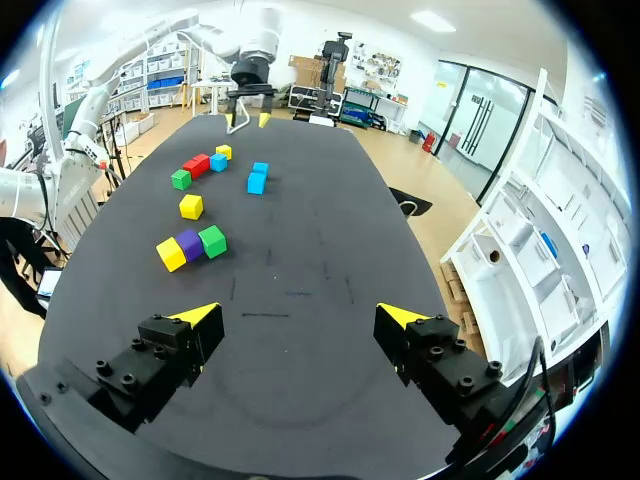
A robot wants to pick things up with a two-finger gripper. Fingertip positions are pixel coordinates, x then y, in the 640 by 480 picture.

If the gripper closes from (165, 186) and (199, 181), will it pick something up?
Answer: Yes

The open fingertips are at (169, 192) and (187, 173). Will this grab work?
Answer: No

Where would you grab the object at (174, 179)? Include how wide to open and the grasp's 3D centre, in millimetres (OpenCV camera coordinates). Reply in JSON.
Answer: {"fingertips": [[166, 188], [197, 179]], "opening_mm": 70, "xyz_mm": [-257, -102, 378]}

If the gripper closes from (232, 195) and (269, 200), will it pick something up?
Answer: No

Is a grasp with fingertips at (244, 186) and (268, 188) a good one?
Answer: Yes

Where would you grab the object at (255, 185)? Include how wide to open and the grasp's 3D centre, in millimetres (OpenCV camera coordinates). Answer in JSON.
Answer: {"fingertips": [[244, 185], [269, 189]], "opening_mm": 51, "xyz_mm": [-98, -90, 408]}

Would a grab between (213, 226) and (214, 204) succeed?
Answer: No

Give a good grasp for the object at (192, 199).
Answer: [[170, 220], [214, 202]]

